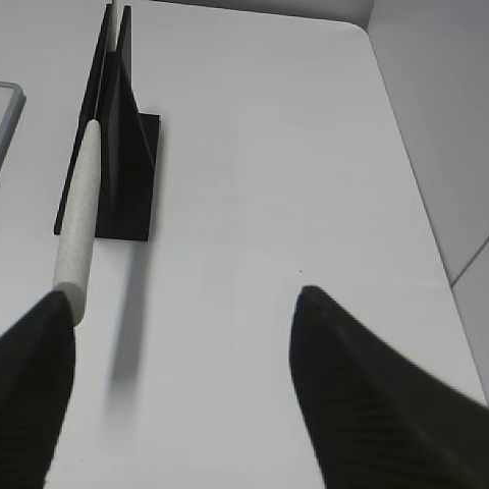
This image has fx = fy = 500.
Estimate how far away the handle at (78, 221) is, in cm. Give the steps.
Real size ≈ 1.8 cm
Edges: (64, 220), (95, 224)
Apparent size = √((95 − 64)² + (224 − 220)²) = 31 px
Distance = focal length × real size ÷ apparent size = 500 × 1.8 ÷ 31 = 29.0 cm
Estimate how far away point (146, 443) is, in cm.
32.6
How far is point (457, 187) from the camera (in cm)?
42.5
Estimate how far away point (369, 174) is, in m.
0.491
